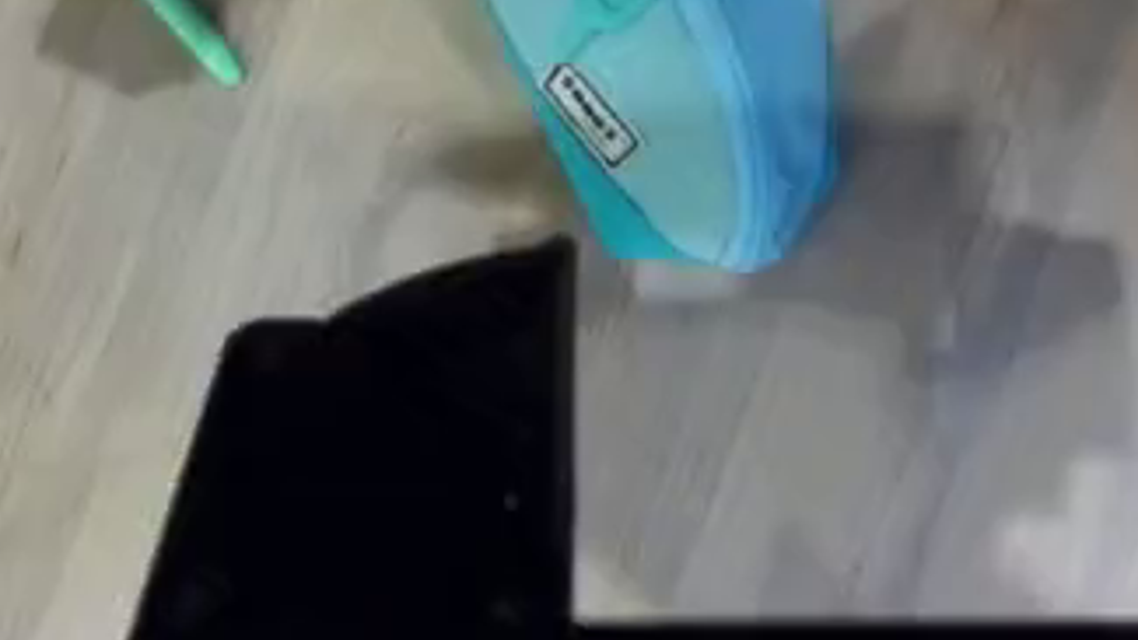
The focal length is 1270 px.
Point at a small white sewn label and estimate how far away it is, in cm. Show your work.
Position in the image: (583, 110)
Edges: (550, 72), (625, 155)
Size in pixels = sqrt((625 - 550)^2 + (155 - 72)^2) = 112 px
Real size: about 3.1 cm
Depth = focal length * real size / size in pixels = 1270 * 3.1 / 112 = 35.2 cm
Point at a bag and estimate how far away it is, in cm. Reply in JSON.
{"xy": [663, 19], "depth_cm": 31.7}
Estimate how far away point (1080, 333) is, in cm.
38.4
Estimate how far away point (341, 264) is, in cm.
40.5
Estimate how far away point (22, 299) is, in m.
0.414
